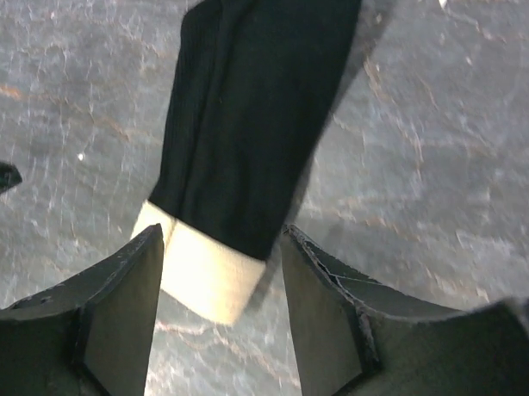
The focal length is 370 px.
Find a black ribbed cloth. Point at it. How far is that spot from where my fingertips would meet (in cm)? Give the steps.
Where the fingertips would meet: at (221, 232), depth ≈ 15.0 cm
Black ribbed cloth: at (269, 30), depth ≈ 17.5 cm
Forward = object depth - fingertip depth = 17.5 - 15.0 = 2.5 cm
Right of the fingertips ≈ 2.2 cm
Down from the fingertips ≈ -9.2 cm
Total distance = sqrt(forward^2 + right^2 + down^2) = sqrt(2.5^2 + 2.2^2 + (-9.2)^2) = 9.8 cm
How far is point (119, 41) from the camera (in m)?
0.238
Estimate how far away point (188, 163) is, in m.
0.187
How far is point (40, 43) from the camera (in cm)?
27.0
